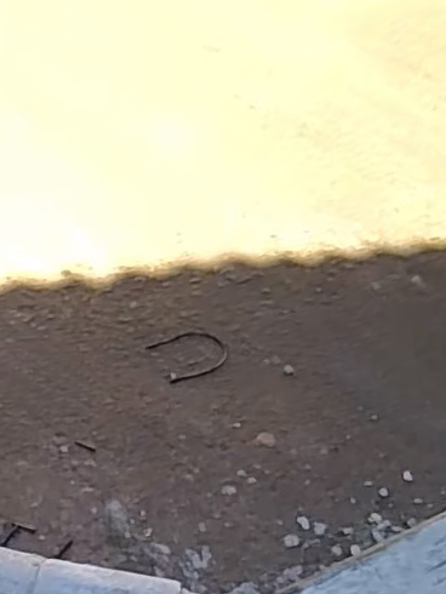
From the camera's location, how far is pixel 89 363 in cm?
82.2

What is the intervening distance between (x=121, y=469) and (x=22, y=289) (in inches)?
13.57

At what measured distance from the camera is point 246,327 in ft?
3.007

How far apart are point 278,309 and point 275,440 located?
24.8cm

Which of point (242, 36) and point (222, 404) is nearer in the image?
point (222, 404)

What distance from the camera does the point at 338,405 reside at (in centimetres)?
81.5

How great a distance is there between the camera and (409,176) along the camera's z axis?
1.338 meters

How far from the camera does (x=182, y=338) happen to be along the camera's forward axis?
2.890 feet

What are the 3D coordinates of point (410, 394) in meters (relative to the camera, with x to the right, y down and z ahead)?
(0.213, 0.116, 0.846)

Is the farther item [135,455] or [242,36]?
[242,36]

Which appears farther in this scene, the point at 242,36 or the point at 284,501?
the point at 242,36

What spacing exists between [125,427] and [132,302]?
0.230 metres

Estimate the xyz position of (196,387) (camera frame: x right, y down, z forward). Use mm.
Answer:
(-30, 105, 816)

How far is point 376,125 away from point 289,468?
3.154 feet

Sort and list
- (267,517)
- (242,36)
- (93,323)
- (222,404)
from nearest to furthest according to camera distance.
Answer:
(267,517)
(222,404)
(93,323)
(242,36)

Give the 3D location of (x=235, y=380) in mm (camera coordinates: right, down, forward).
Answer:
(14, 99, 834)

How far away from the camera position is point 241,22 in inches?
73.89

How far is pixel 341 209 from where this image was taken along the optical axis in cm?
120.2

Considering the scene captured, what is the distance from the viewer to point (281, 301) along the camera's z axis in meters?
0.980

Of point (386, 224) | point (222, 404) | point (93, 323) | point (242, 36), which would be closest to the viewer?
point (222, 404)

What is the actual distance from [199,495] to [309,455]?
13.3 cm

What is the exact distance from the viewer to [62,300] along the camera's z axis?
3.027 ft

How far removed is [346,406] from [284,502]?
16.6 centimetres
